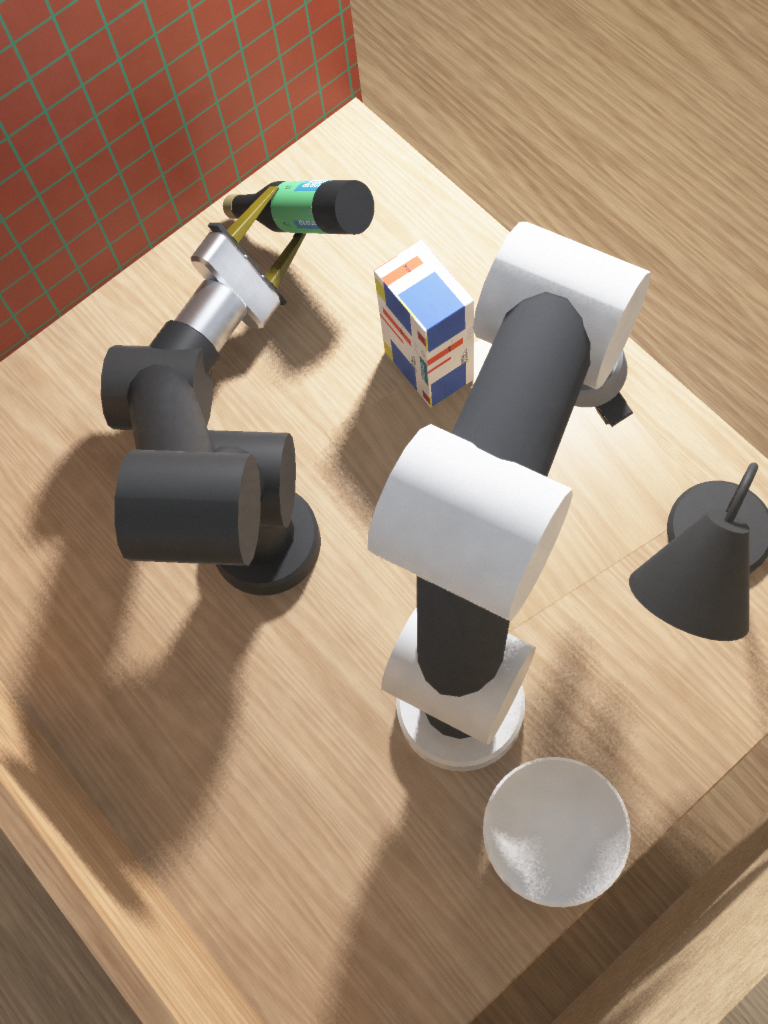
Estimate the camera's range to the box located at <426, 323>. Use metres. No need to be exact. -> ~1.3 m
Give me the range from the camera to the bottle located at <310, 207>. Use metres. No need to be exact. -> ~1.4 m
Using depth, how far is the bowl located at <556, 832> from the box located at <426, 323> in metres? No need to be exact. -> ~0.5 m
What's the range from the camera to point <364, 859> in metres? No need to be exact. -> ~1.3 m
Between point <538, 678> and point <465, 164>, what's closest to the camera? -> point <538, 678>
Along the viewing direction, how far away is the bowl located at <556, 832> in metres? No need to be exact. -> ~1.3 m
